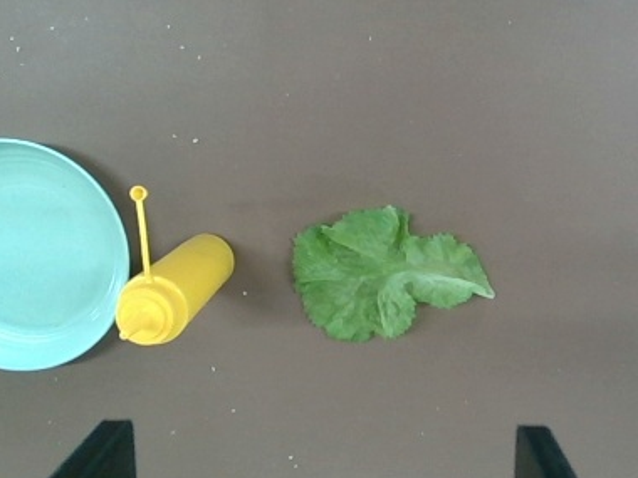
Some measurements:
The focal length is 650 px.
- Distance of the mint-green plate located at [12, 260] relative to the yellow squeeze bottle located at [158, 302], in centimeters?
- They're about 23.1 cm apart.
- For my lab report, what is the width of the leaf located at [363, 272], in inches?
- That'd be about 5.6 in.
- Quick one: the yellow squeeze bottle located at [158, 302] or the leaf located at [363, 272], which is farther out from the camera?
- Farther: the leaf
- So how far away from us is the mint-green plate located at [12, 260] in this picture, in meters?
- That's 0.557 m.
